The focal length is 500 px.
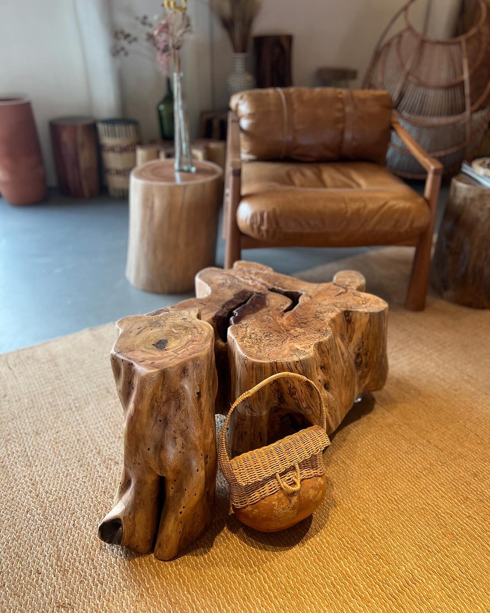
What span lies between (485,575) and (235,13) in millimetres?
3506

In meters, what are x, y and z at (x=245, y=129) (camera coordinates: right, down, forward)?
(0.00, -0.87, 2.49)

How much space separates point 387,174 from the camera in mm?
2396

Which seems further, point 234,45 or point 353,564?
point 234,45

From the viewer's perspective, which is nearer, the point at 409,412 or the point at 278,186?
the point at 409,412

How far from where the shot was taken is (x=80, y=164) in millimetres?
3475

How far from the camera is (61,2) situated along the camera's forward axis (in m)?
3.28

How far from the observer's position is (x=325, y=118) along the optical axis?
2.50 metres

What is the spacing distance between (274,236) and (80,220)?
5.53 ft

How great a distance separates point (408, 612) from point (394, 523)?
0.23 meters

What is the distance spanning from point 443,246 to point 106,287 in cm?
162

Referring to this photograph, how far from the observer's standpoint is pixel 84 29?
331 centimetres

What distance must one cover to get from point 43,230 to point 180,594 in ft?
8.17

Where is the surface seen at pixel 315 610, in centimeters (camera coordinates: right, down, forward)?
(15, 65, 108)

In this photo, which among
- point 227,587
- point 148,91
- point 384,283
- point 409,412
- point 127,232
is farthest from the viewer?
point 148,91

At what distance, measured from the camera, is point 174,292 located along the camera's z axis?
2387 millimetres

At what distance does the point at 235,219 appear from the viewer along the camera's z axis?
6.82ft

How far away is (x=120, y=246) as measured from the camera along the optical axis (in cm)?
288

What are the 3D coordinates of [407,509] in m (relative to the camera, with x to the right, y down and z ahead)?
(0.43, 0.53, 1.32)

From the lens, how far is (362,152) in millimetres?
2564

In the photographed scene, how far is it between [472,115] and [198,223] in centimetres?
228

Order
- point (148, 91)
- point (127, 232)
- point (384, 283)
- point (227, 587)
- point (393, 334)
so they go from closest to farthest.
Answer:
point (227, 587) → point (393, 334) → point (384, 283) → point (127, 232) → point (148, 91)

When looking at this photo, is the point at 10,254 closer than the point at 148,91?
Yes
